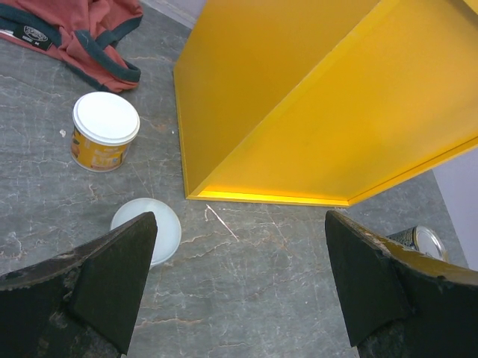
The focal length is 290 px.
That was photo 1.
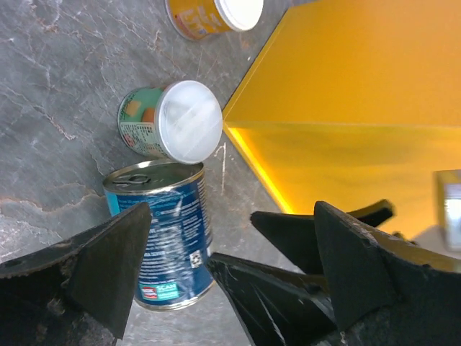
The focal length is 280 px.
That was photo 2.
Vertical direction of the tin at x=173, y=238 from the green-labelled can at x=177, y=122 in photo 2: down
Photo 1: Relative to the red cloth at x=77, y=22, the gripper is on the right.
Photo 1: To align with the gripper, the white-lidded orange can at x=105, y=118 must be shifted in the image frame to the right.
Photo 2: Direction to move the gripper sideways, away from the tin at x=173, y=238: right.
